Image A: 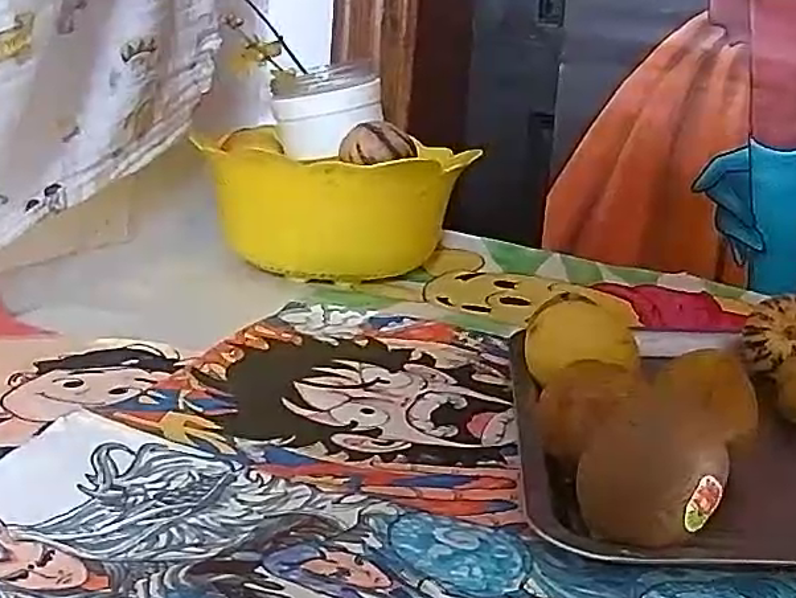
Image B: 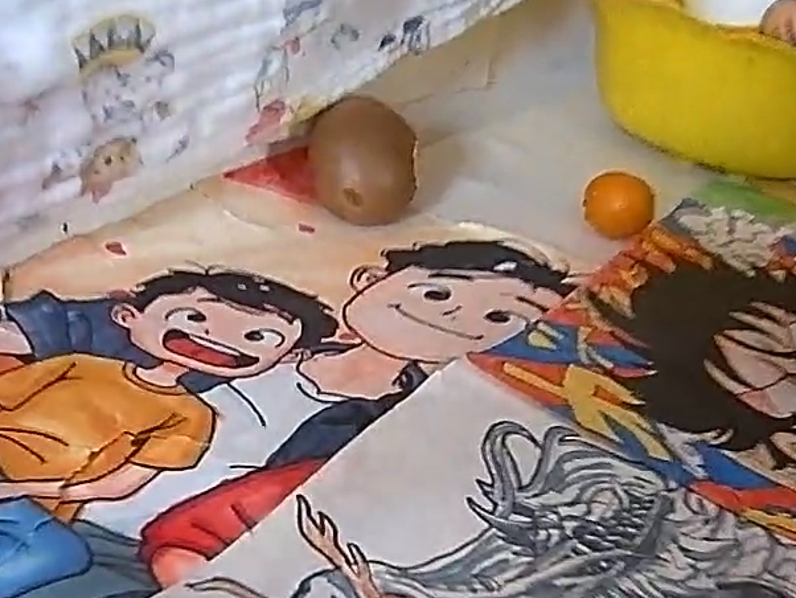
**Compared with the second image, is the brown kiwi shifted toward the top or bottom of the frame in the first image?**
Bottom.

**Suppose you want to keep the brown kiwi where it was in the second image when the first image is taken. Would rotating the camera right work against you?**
No.

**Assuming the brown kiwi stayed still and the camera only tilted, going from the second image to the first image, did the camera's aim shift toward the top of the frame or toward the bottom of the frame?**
Toward the top of the frame.

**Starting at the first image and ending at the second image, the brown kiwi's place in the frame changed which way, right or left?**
Left.

